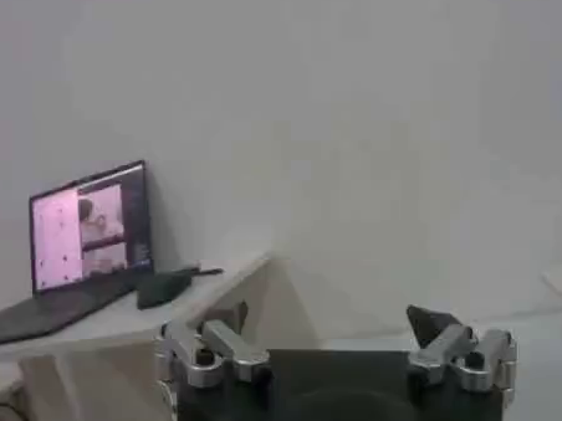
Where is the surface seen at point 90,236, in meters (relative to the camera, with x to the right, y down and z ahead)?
(-0.431, 0.059, 0.959)

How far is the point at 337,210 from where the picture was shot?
775 millimetres

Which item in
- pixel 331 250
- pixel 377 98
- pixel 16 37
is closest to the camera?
pixel 377 98

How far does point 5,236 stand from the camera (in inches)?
45.07

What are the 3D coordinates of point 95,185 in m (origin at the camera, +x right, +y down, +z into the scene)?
(-0.425, -0.057, 0.972)

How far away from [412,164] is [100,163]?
708 mm

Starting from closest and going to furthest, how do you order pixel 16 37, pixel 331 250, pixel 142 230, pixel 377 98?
pixel 377 98, pixel 331 250, pixel 142 230, pixel 16 37

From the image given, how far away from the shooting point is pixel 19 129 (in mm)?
1073

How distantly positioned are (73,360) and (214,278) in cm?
63.2

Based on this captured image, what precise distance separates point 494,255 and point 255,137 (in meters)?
0.49

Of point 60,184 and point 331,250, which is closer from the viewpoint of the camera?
point 331,250

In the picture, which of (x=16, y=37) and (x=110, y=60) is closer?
(x=110, y=60)

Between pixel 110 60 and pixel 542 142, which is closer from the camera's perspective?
pixel 542 142

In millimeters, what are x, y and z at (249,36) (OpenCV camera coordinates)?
(-60, -336, 796)

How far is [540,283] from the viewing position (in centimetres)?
65.3

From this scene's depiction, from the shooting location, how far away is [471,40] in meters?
0.64

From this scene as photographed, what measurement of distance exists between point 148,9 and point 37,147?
17.90 inches

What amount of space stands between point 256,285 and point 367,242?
0.837 feet

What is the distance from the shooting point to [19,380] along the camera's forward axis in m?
1.20

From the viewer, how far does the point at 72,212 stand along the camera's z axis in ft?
3.27

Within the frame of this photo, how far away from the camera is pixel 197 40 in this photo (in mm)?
843

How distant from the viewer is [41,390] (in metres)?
0.94

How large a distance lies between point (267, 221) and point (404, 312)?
0.32 m
